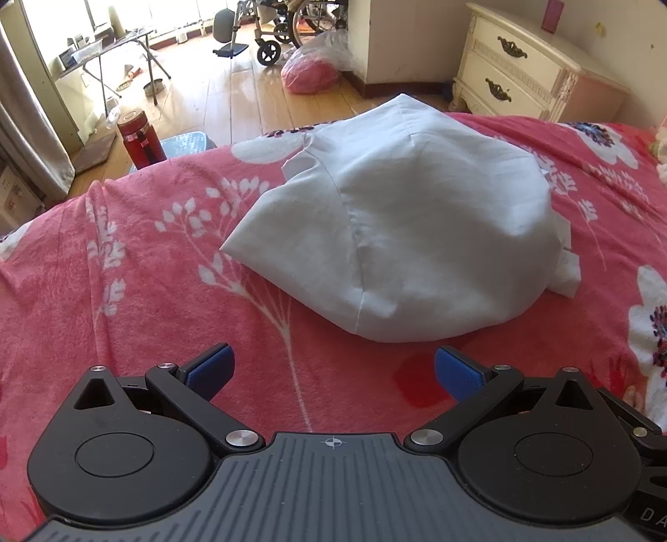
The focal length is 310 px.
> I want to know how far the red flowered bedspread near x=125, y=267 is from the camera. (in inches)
Roughly 10.2 in from the viewpoint.
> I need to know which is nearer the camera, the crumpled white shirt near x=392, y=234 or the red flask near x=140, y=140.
I'd say the crumpled white shirt.
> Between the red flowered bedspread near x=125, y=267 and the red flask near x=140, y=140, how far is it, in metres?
roughly 0.412 m
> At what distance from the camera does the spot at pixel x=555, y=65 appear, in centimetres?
Close to 56.6 cm.
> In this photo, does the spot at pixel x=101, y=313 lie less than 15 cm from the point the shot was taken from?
No
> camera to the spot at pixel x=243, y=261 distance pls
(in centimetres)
I'd estimate 24.4 cm.
